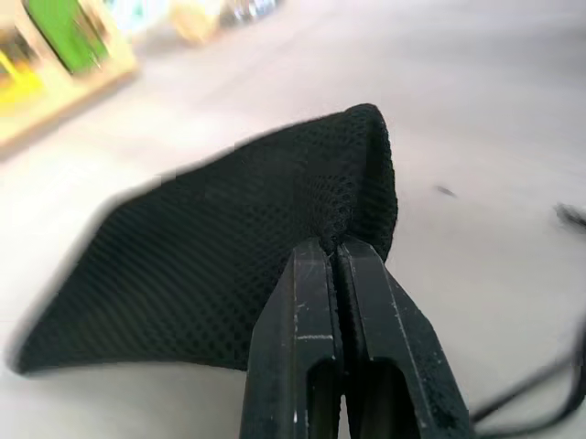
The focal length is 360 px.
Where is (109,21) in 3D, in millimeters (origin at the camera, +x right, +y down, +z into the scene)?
(-189, -205, 366)

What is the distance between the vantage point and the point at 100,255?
0.584ft

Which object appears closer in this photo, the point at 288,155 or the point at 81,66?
the point at 288,155

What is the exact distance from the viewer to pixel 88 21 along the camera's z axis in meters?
0.354

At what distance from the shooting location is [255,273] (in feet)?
0.404

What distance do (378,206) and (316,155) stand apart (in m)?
0.033

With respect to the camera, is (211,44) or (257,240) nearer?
(257,240)

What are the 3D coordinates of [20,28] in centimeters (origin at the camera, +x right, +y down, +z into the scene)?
(-24.8, -17.5, 32.4)

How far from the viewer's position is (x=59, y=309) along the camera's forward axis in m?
0.164

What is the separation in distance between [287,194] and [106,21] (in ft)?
1.157

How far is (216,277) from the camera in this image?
13.2 centimetres

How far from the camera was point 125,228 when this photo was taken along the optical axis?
181 mm

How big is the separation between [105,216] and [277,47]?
0.264m

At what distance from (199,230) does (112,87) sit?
0.331 m

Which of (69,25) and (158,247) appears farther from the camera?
(69,25)

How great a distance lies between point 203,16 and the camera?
40.8 centimetres

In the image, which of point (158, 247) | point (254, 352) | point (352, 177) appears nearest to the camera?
point (254, 352)

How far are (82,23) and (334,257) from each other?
1.316 feet

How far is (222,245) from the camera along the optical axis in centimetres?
14.2

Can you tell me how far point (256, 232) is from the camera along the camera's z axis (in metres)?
0.137

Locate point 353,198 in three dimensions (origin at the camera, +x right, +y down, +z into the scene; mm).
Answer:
(18, -7, 105)

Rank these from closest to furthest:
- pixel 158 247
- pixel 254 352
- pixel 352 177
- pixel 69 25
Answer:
pixel 254 352 → pixel 352 177 → pixel 158 247 → pixel 69 25

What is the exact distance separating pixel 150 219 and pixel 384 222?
0.118 m
